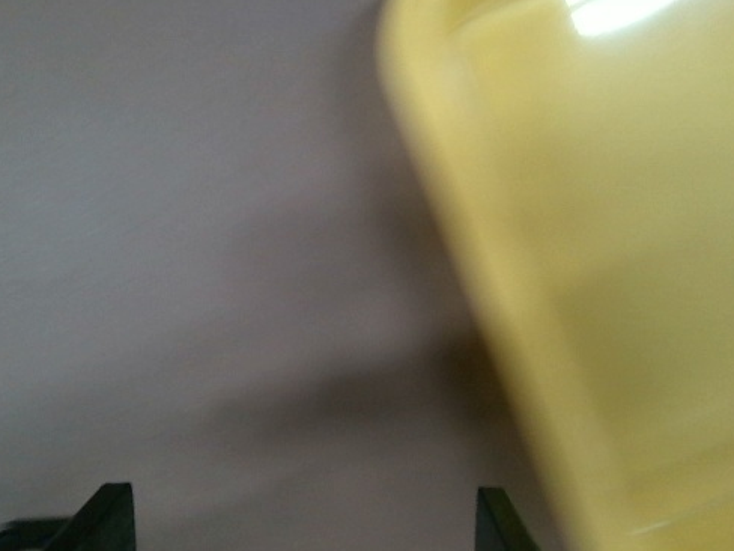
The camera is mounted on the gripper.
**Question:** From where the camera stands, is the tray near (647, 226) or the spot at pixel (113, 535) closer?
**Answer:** spot at pixel (113, 535)

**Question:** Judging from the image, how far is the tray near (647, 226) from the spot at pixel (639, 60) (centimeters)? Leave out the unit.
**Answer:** 6.1

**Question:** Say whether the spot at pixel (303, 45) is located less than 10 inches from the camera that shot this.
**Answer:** Yes.

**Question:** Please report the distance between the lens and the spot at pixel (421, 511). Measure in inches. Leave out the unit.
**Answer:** 9.2

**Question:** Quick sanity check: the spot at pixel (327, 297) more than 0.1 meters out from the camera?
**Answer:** Yes.

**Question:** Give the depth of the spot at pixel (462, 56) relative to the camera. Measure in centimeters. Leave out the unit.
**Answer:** 21.1

